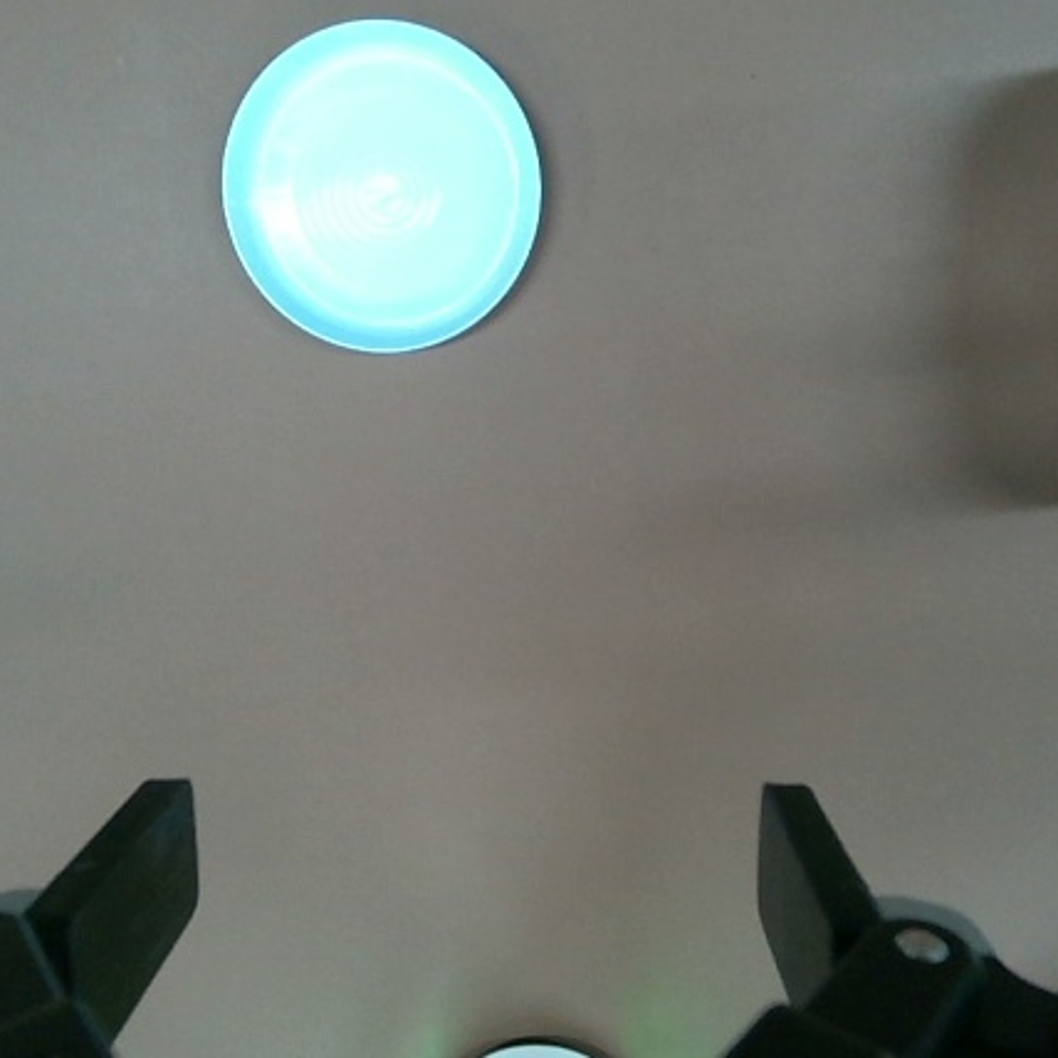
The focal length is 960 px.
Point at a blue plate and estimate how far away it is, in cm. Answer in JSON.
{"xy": [384, 161], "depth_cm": 55.9}
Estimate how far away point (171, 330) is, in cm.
59.0
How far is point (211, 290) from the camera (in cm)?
58.4
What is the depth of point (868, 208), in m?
0.561
